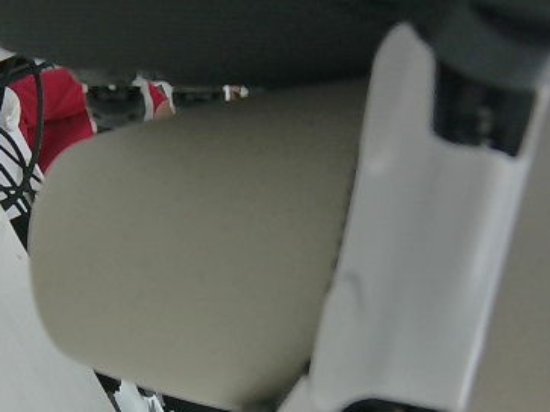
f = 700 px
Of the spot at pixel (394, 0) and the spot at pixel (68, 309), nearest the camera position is the spot at pixel (394, 0).
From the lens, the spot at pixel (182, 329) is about 10.9 cm away.
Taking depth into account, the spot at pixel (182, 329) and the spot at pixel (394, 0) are 5.7 cm apart.
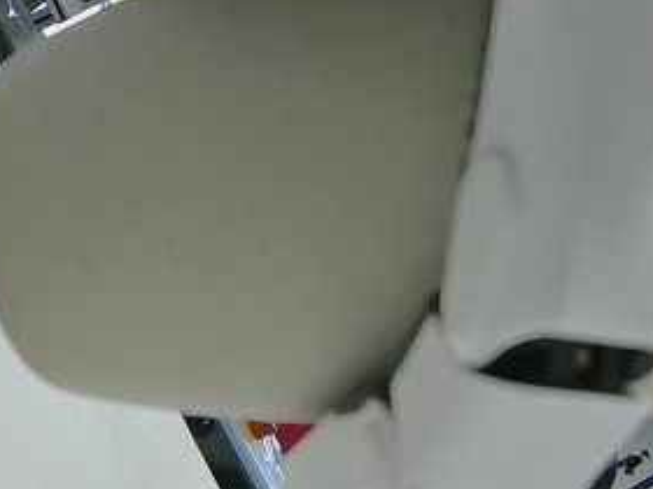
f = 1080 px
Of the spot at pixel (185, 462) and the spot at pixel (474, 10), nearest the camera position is the spot at pixel (474, 10).
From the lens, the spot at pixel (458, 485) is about 10.1 cm away.
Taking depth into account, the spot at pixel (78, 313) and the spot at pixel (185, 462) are 44.0 cm apart.
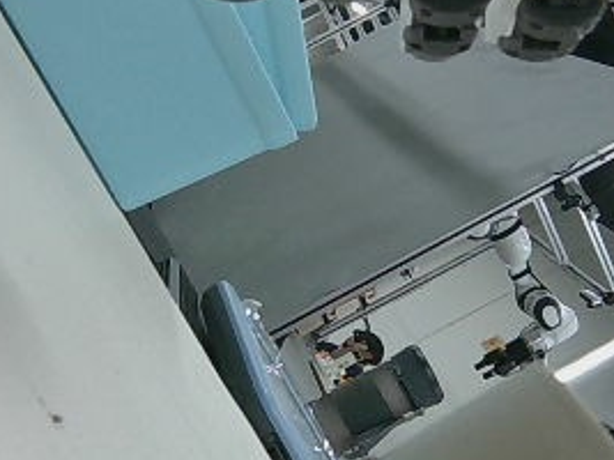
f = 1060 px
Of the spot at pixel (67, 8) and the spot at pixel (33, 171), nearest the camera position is the spot at pixel (33, 171).
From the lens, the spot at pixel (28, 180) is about 39.6 cm away.
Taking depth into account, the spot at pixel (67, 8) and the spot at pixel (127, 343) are 20.4 cm apart.
